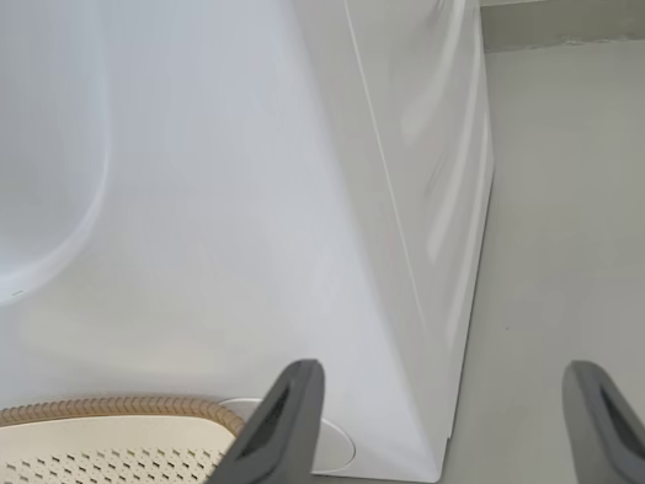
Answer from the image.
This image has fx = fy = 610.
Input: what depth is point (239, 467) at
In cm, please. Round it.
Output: ~8 cm
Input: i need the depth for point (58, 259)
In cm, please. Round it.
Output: ~34 cm
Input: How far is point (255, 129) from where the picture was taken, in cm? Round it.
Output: ~23 cm
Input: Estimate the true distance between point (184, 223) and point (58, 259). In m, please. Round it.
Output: ~0.10 m
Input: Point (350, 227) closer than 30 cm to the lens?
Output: yes
